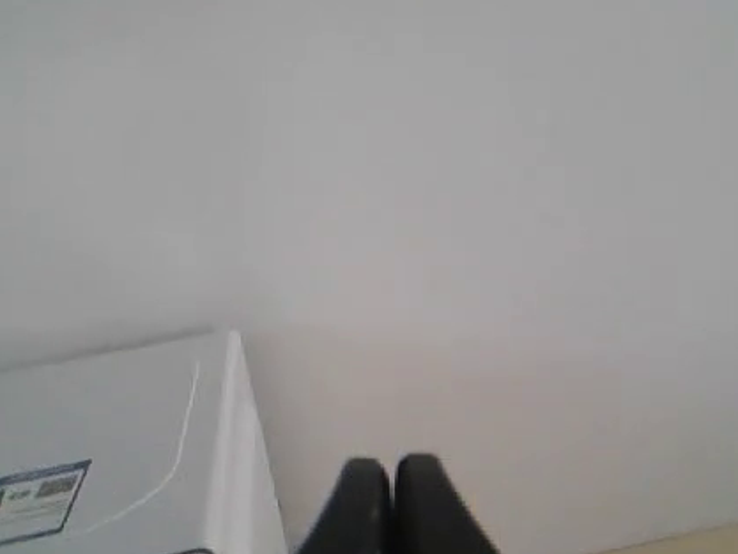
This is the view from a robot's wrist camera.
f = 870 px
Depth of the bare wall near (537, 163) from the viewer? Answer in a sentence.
The depth of the bare wall near (537, 163) is 58.6 cm.

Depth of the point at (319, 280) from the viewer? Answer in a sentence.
The depth of the point at (319, 280) is 59.3 cm.

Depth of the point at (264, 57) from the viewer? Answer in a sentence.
The depth of the point at (264, 57) is 54.9 cm.

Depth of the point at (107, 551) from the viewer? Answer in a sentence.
The depth of the point at (107, 551) is 32.7 cm.

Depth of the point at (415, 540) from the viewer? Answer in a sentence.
The depth of the point at (415, 540) is 9.2 cm.

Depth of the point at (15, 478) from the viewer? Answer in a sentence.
The depth of the point at (15, 478) is 40.4 cm.

